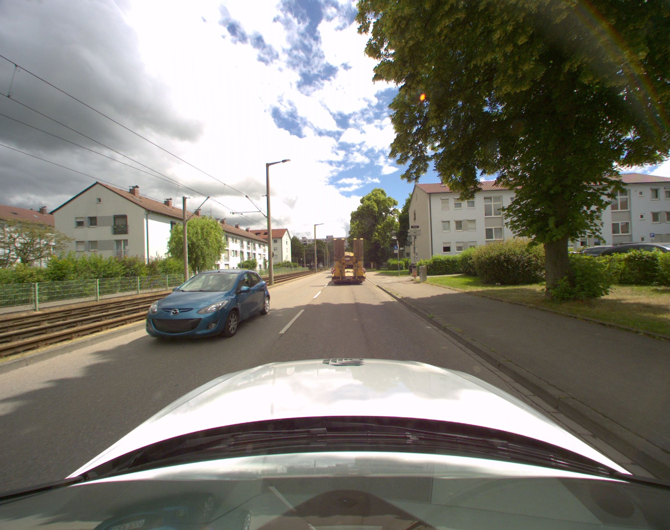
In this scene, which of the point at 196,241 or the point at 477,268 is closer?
the point at 477,268

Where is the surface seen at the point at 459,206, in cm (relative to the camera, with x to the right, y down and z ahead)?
(1426, -667, 2981)

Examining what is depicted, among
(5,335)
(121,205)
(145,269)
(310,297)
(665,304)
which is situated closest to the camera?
(665,304)

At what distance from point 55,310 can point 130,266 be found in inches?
299

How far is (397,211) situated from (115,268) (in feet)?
148

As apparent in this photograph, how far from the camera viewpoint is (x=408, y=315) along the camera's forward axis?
7.29 meters

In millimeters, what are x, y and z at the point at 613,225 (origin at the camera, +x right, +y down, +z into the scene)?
(31362, -4333, 28678)

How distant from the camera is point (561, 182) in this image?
6738 millimetres

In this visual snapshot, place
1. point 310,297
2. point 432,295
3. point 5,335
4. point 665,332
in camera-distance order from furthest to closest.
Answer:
1. point 310,297
2. point 432,295
3. point 5,335
4. point 665,332

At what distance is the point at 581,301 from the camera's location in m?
6.39

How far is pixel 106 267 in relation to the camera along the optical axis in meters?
15.7

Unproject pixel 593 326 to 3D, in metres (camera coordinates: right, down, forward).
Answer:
(4.93, 1.21, 4.87)

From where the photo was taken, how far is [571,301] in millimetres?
6499

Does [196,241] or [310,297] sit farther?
[196,241]

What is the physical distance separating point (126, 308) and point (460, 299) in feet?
45.8

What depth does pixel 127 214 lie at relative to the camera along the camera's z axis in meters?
28.8

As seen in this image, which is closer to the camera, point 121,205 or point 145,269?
point 145,269

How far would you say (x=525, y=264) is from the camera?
38.2 feet

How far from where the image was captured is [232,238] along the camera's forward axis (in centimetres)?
5059

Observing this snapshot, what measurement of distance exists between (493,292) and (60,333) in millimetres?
13556

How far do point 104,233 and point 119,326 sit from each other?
1216 inches

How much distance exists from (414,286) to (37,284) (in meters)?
19.2

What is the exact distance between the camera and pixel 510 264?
1179 cm
